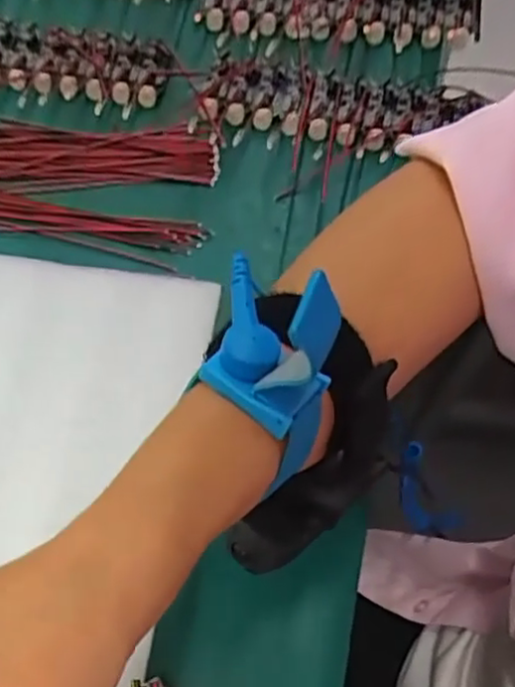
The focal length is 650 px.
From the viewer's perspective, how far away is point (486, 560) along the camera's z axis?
0.377 meters

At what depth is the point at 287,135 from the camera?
0.418m

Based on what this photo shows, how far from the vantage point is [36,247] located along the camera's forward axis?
1.227ft

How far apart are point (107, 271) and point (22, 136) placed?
0.367 ft

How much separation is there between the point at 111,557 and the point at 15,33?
15.85 inches

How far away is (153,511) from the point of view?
0.151 metres

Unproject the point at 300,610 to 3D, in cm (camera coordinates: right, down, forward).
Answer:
(2.0, 11.9, 27.2)

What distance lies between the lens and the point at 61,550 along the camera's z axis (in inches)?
5.61

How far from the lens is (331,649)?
0.270 meters

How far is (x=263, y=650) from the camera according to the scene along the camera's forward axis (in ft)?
0.864

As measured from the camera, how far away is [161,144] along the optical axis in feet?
1.342

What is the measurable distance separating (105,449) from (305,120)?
0.728 feet

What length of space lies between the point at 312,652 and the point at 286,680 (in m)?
0.017

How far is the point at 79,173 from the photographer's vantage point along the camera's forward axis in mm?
401

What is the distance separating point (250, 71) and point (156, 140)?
0.071m

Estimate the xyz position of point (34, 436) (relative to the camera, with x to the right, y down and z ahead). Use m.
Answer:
(-0.109, 0.046, 0.305)

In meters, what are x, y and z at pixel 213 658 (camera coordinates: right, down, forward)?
(-0.018, 0.137, 0.257)
